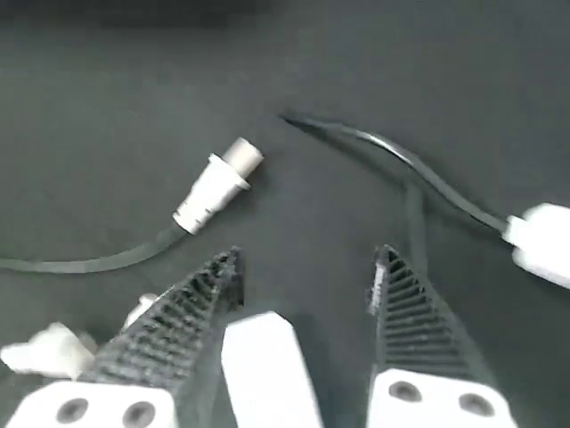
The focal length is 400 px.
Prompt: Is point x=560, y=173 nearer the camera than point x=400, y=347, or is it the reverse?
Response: Point x=400, y=347.

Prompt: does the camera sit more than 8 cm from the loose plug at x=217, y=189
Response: Yes.

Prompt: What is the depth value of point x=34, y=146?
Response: 23.6 cm.

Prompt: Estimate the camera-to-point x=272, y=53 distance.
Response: 22.9 cm.

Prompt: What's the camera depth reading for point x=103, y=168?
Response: 22.7 cm.

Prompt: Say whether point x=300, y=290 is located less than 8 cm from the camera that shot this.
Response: No.

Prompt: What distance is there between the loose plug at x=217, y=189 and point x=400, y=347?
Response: 12.8 cm.

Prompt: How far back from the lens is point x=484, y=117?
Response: 20.3 cm.

